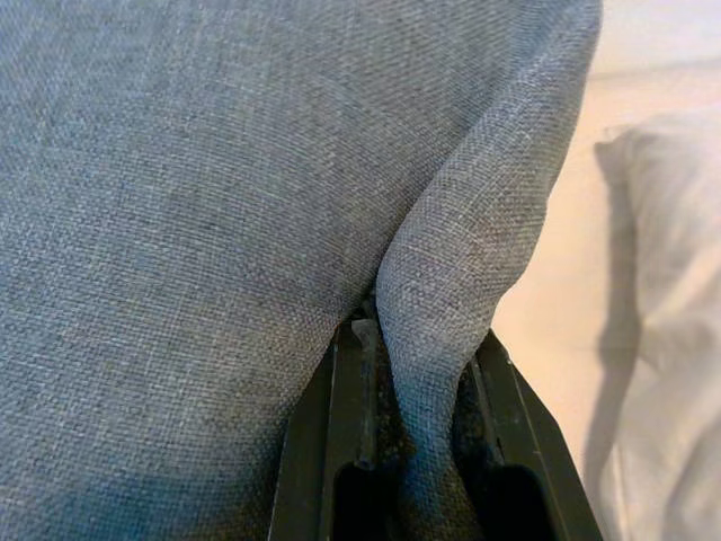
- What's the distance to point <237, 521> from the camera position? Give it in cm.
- It's about 7.6 centimetres away.
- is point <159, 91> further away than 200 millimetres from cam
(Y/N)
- N
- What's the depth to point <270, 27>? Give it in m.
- 0.094 metres or so.
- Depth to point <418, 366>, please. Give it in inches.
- I'd estimate 2.9 inches.
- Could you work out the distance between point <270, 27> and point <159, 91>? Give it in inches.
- The distance is about 1.0 inches.
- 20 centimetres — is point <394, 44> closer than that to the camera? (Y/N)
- Y
